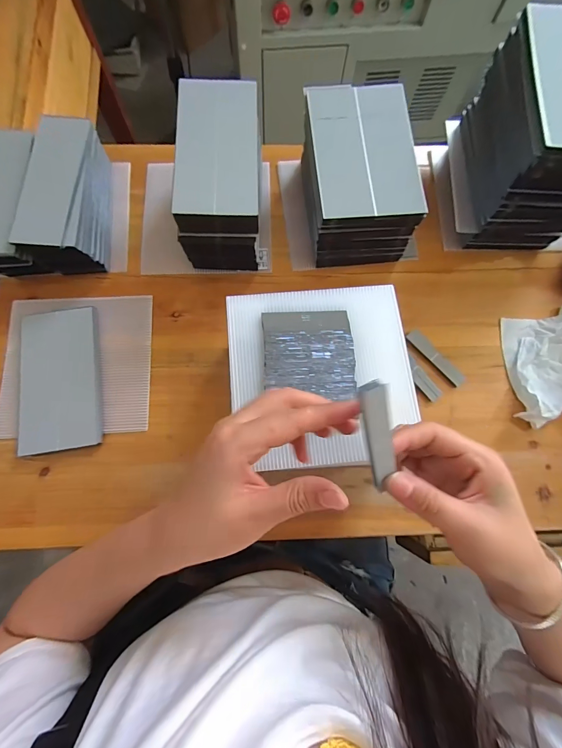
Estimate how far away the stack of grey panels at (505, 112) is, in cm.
38.5
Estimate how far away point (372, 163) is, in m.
0.351
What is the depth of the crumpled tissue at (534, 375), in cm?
39.8
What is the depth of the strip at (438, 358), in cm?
40.4
